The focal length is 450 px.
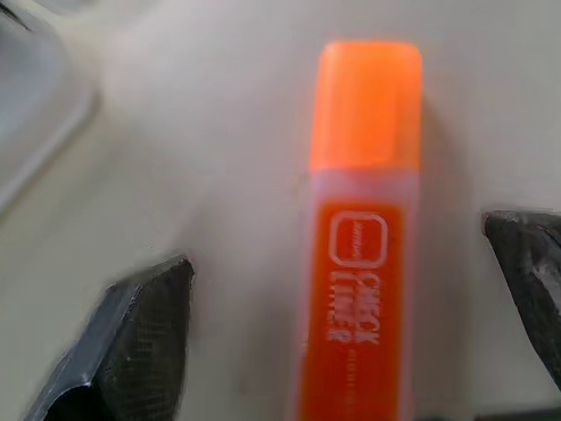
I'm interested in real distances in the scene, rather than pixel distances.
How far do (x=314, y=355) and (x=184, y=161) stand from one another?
0.206 ft

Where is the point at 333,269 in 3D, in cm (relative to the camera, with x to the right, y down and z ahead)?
(1.1, 1.2, 9.1)

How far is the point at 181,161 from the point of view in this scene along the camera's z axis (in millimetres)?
121

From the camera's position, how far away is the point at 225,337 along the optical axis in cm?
10.2

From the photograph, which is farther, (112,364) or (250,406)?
(250,406)

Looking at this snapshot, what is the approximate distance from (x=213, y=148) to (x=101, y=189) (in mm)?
31

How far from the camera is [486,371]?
9.4 centimetres

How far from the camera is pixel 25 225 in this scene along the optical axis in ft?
0.385

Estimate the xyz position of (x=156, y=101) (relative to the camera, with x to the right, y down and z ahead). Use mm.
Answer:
(-35, -30, 127)

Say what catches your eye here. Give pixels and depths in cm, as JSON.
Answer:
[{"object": "orange marker", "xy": [361, 241], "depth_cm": 9.2}]

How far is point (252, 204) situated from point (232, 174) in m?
0.010

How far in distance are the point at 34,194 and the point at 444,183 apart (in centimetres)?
10.6

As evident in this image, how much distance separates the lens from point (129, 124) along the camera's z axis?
0.412 feet

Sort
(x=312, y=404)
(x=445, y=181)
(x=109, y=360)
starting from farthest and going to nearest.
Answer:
(x=445, y=181)
(x=312, y=404)
(x=109, y=360)

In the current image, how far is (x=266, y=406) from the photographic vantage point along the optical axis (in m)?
0.097

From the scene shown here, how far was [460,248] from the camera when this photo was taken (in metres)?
0.104

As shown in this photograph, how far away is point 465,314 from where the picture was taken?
9.9 centimetres
